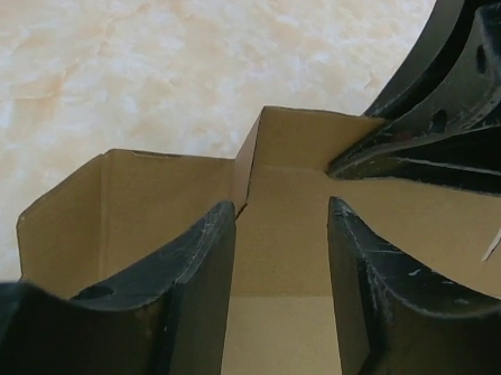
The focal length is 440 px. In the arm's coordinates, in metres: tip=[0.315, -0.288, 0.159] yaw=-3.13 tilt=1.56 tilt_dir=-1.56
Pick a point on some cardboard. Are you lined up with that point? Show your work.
Cardboard: at (128, 203)
Going straight down, the gripper lands at: (218, 335)
Error right in the picture ≈ -0.057 m
Error up in the picture ≈ 0.028 m
Picture right, in the arm's axes = (cos(yaw), sin(yaw)) = (cos(-3.13), sin(-3.13)) = (-1.000, -0.012)
Picture up, in the arm's axes = (-sin(yaw), cos(yaw)) = (0.012, -1.000)
Move = error right × picture right + error up × picture up = -0.057 × (-1.000, -0.012) + 0.028 × (0.012, -1.000) = (0.057, -0.027) m
New position = tip + move = (0.315, -0.288) + (0.057, -0.027) = (0.372, -0.315) m
Distance to move = √(0.057² + (-0.027)²) = 0.063 m
Lined up (within 0.02 m)? 0.063 ≥ 0.02, so no
